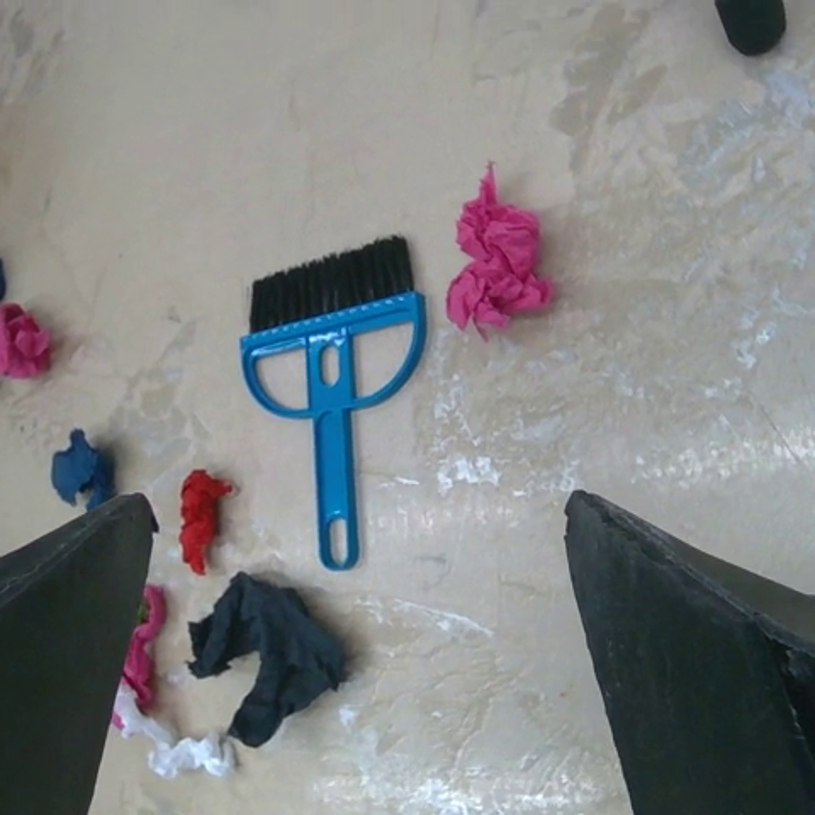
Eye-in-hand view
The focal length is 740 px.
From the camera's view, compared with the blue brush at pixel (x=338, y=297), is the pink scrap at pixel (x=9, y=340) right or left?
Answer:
Left
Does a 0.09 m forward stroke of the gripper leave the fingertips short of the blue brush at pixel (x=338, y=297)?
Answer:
Yes
